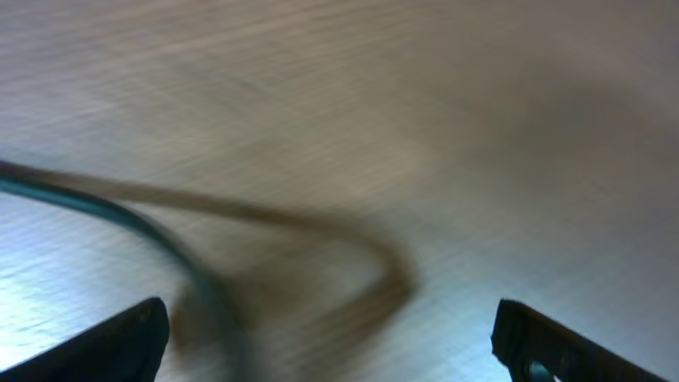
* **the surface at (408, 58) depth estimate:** 12.7 cm
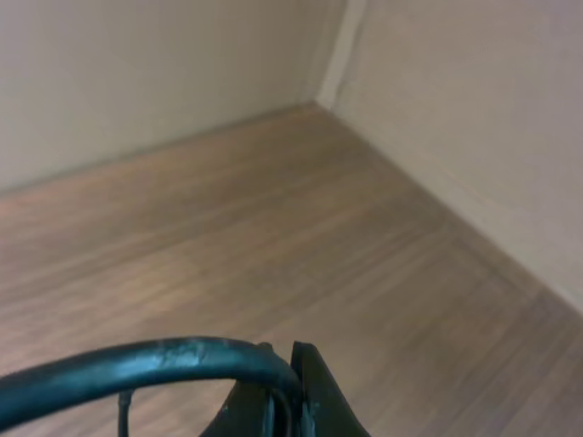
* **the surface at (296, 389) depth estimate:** 6.9 cm
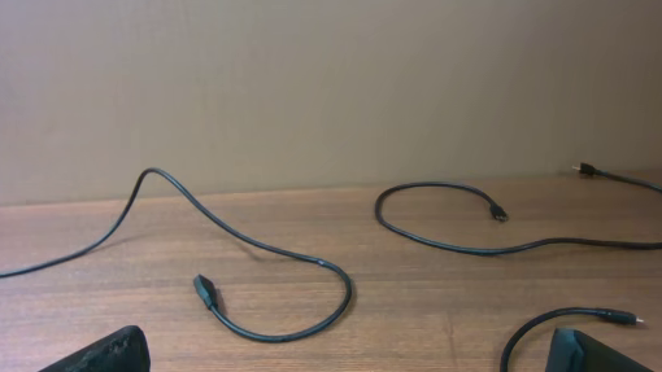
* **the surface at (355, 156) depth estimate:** 62.1 cm
